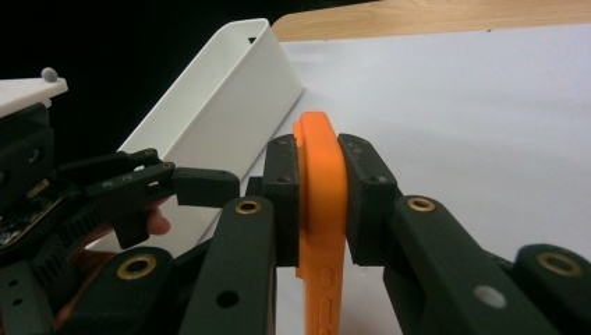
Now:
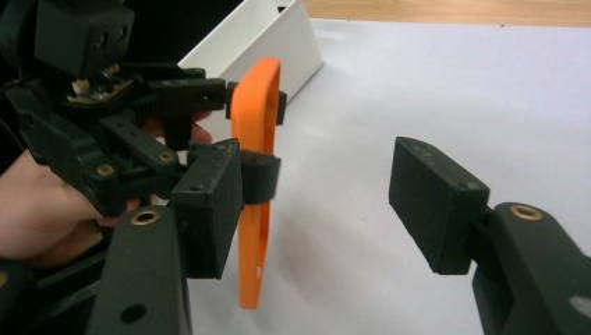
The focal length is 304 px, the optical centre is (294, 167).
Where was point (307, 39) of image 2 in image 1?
[282, 69]
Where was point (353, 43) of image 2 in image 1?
[332, 65]
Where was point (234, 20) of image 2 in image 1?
[204, 57]
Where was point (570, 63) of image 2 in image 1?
[572, 66]
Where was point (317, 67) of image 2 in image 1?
[297, 95]
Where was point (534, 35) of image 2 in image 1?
[525, 38]
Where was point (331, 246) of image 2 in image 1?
hidden
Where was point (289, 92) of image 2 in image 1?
[270, 126]
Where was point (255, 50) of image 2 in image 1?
[226, 90]
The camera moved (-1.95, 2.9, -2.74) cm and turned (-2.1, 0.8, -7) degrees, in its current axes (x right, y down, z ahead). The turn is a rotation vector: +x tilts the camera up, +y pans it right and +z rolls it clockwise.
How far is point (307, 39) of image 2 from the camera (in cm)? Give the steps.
In image 1: (282, 69)
Lens distortion: small
Without the rotation = (282, 69) rotated by (2.1, -0.8, 7) degrees = (290, 56)
Parallax in x = 290 - 307 = -17 px
Pixels from centre = 290 - 294 = -4 px
Depth = (focal length * move right - pixels from centre * move ahead) / parallax = (304 * (-1.95) - (-4) * (-2.74)) / (-17) = (-592.8 - 10.96) / (-17) = -603.76 / (-17) = 35.5 cm
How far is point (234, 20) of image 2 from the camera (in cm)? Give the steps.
In image 1: (204, 57)
Lens distortion: small
Without the rotation = (204, 57) rotated by (2.1, -0.8, 7) degrees = (213, 33)
Parallax in x = 213 - 234 = -21 px
Pixels from centre = 213 - 294 = -81 px
Depth = (focal length * move right - pixels from centre * move ahead) / parallax = (304 * (-1.95) - (-81) * (-2.74)) / (-21) = (-592.8 - 221.94) / (-21) = -814.74 / (-21) = 38.8 cm
